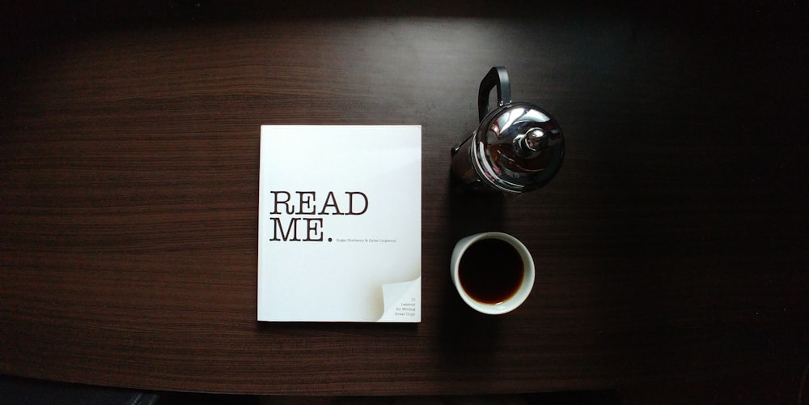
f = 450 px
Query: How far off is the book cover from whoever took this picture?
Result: 530mm
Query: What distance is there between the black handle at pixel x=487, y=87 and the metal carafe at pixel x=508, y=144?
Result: 89mm
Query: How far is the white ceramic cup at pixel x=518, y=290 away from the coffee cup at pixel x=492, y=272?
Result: 36mm
